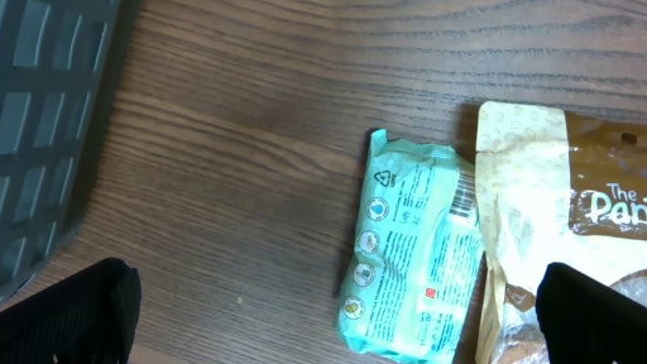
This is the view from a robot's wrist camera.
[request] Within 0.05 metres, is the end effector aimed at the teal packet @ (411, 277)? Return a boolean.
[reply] False
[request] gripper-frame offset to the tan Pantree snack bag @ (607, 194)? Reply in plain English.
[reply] The hand-frame displacement from the fingertips to the tan Pantree snack bag @ (607, 194) is 0.131 metres right, 0.037 metres down and 0.091 metres forward.
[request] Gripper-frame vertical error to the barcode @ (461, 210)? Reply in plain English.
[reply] The TCP, moving up or down in the tool frame to center on the barcode @ (461, 210), needs to go 0.064 metres down.
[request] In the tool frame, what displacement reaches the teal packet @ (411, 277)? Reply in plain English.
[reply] In the end effector's own frame, reaching the teal packet @ (411, 277) takes a move of 0.044 metres right, 0.097 metres down and 0.098 metres forward.
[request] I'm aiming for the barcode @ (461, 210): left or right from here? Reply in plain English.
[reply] To grasp the barcode @ (461, 210), the jaws have to slide right.
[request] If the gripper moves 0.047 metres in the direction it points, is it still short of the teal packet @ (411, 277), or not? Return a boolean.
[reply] True
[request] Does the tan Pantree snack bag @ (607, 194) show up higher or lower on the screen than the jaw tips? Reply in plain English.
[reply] The tan Pantree snack bag @ (607, 194) is higher in the 2D image.
